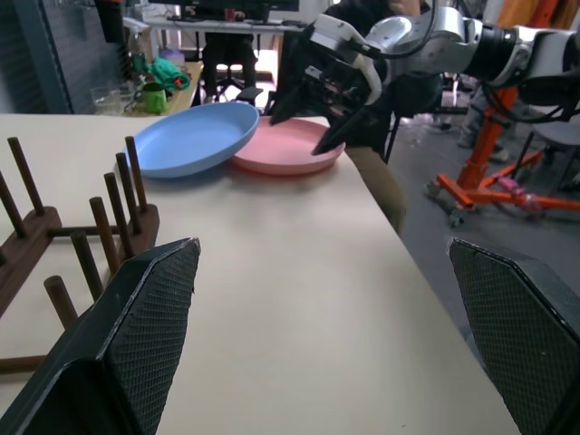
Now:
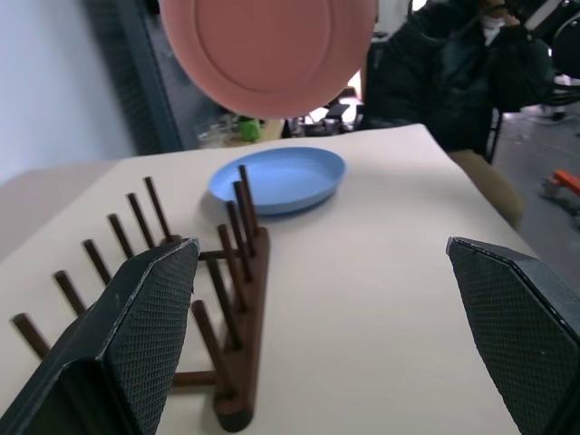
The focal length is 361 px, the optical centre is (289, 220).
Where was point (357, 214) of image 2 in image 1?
[252, 198]
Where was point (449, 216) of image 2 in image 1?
[338, 206]
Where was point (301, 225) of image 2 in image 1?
[194, 205]
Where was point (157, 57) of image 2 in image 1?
[43, 0]
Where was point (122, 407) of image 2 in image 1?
on the gripper
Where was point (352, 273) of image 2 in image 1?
[240, 256]
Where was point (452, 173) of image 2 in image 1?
[346, 167]
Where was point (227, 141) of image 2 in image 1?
[128, 110]
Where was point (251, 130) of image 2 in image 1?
[156, 101]
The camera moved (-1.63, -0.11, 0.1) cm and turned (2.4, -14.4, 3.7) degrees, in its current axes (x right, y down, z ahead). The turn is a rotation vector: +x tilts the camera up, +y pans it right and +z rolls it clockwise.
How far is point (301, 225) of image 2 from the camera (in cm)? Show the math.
In image 1: (194, 205)
Lens distortion: small
Corrected for the turn = (194, 205) rotated by (-2.4, 14.4, -3.7) degrees = (287, 224)
Disparity in x = 287 - 301 = -14 px
Pixels from centre = 287 - 289 = -2 px
Depth = (focal length * move right - pixels from centre * move ahead) / disparity = (361 * (-1.63) - (-2) * 0.1) / (-14) = (-588.43 - (-0.2)) / (-14) = -588.23 / (-14) = 42.0 cm
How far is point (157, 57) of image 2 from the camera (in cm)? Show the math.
In image 1: (43, 0)
Lens distortion: small
Corrected for the turn = (43, 0) rotated by (-2.4, 14.4, -3.7) degrees = (151, 57)
Disparity in x = 151 - 157 = -6 px, too small to triangulate
Estimated depth ≈ 95.4 cm
